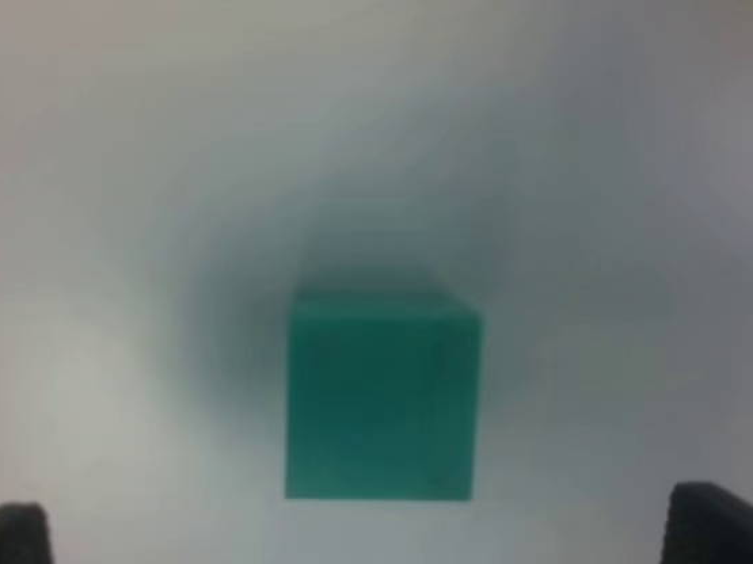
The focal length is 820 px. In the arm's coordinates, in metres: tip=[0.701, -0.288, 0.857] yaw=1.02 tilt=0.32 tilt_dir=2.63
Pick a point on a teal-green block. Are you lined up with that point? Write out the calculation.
Teal-green block: at (383, 396)
Spot straight below the gripper: (323, 414)
Gap right in the picture ≈ 0.012 m
Gap up in the picture ≈ 0.011 m
Picture right, in the arm's axes = (cos(yaw), sin(yaw)) = (cos(1.02), sin(1.02)) = (0.523, 0.852)
Picture up, in the arm's axes = (-sin(yaw), cos(yaw)) = (-0.852, 0.523)
Move = gap right * picture right + gap up * picture up = 0.012 * (0.523, 0.852) + 0.011 * (-0.852, 0.523) = (-0.003, 0.016) m
Target = tip + move = (0.701, -0.288) + (-0.003, 0.016) = (0.698, -0.272) m
Distance to move = sqrt((-0.003)^2 + 0.016^2) = 0.016 m
Lined up (within 0.02 m)? 0.016 < 0.02, so yes
